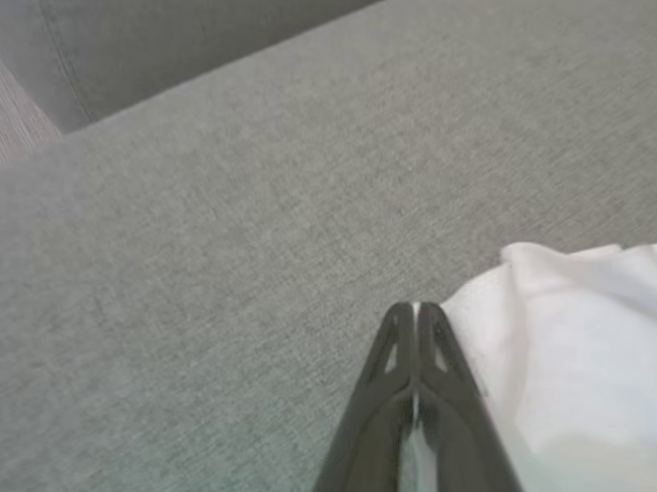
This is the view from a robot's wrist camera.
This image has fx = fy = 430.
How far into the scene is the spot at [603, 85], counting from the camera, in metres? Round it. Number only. 0.15
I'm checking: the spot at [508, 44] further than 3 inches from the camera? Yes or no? yes
